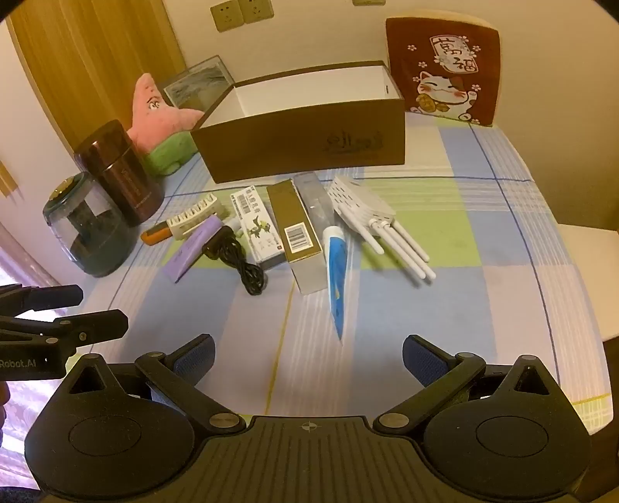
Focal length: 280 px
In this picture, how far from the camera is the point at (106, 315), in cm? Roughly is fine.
It's 15 cm away.
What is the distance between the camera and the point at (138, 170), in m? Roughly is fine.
Maybe 0.44 m.
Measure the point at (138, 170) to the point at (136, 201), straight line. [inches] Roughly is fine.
2 in
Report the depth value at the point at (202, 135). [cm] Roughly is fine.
42 cm or so.
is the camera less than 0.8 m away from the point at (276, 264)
yes
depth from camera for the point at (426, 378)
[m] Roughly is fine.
It's roughly 0.10 m from the lens.
